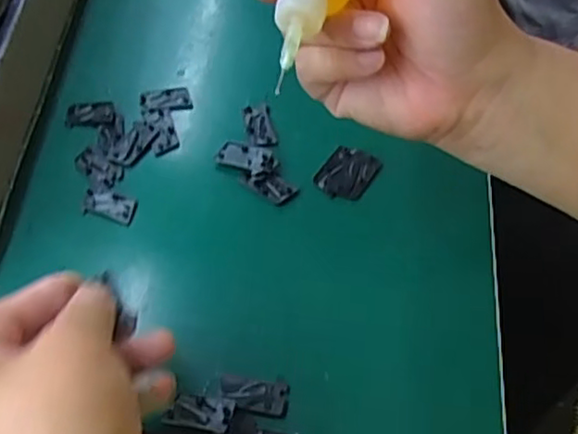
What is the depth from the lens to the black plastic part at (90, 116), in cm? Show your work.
Edges: (65, 116), (116, 113)
Physical span across the view: about 3.4 cm
Span in the image = sqrt((116 - 65)^2 + (116 - 113)^2) = 51 px
Focal length: about 660 px
Distance from the camera = focal length * physical span / span in the image = 660 * 3.4 / 51 = 44.0 cm
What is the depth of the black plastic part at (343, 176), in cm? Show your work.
Edges: (365, 151), (330, 197)
Physical span across the view: about 3.4 cm
Span in the image = sqrt((365 - 330)^2 + (197 - 151)^2) = 58 px
Distance from the camera = focal length * physical span / span in the image = 660 * 3.4 / 58 = 38.7 cm
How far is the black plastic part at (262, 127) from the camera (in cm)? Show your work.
Edges: (254, 106), (265, 146)
Physical span across the view: about 2.7 cm
Span in the image = sqrt((265 - 254)^2 + (146 - 106)^2) = 41 px
Distance from the camera = focal length * physical span / span in the image = 660 * 2.7 / 41 = 43.5 cm
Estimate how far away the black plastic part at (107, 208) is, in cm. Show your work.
Edges: (85, 197), (135, 213)
Physical span across the view: about 3.2 cm
Span in the image = sqrt((135 - 85)^2 + (213 - 197)^2) = 52 px
Distance from the camera = focal length * physical span / span in the image = 660 * 3.2 / 52 = 40.6 cm
